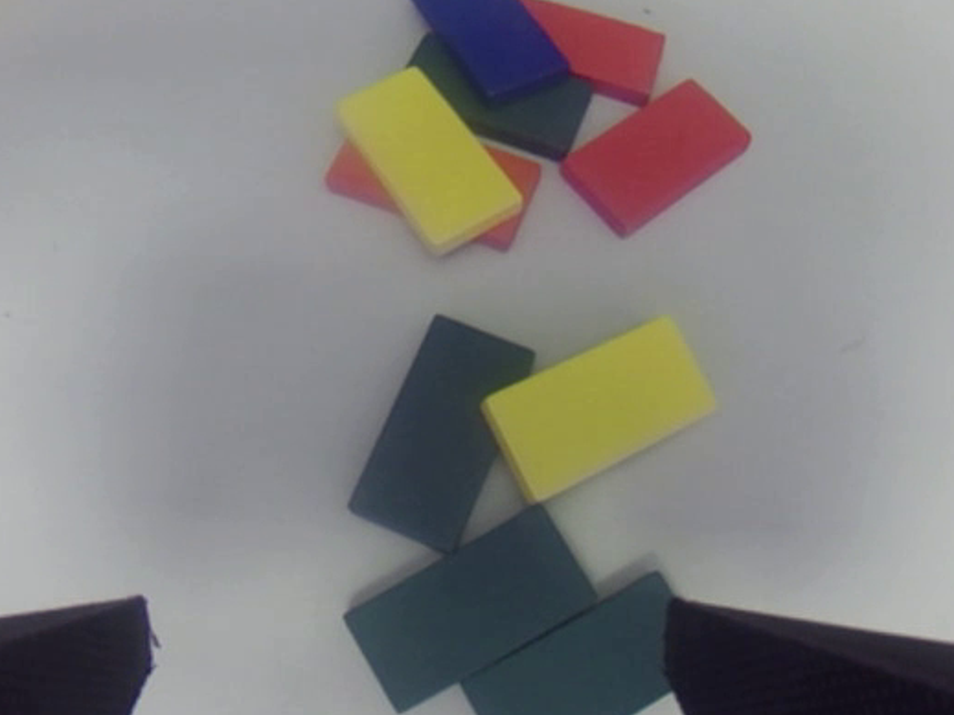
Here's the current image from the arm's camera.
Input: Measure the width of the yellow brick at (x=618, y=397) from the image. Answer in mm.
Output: 21 millimetres
